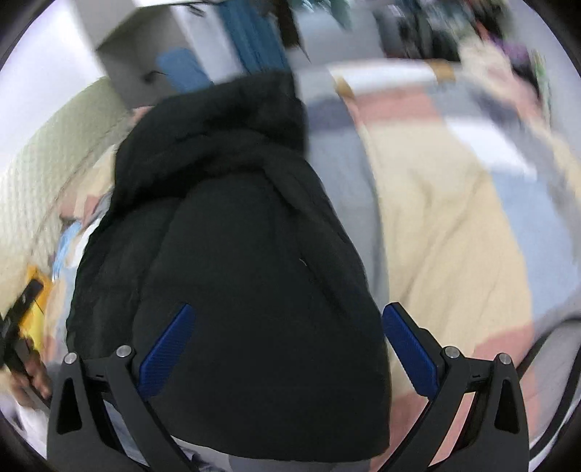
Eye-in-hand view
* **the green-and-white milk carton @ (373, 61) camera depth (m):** green-and-white milk carton not found
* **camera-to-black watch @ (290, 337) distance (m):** black watch not visible
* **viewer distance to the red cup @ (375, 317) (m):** can't see any red cup
* **depth at the bedspread @ (442, 232) (m):** 0.21
